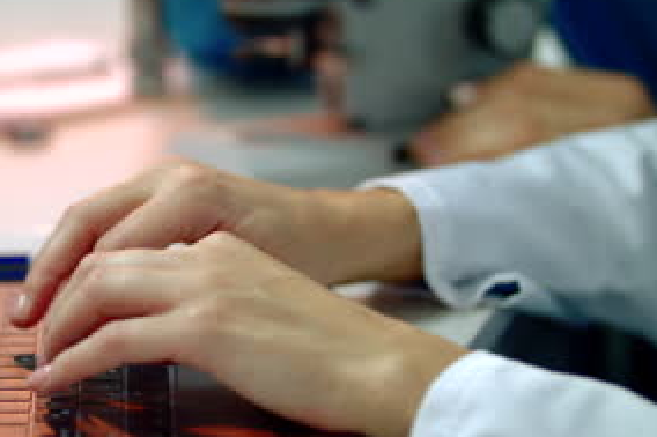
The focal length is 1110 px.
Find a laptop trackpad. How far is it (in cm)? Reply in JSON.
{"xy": [225, 412], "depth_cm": 45.1}
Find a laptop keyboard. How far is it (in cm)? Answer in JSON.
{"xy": [3, 391], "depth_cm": 46.1}
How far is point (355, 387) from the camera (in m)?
0.432
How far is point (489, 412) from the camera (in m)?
0.424
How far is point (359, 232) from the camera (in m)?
0.544
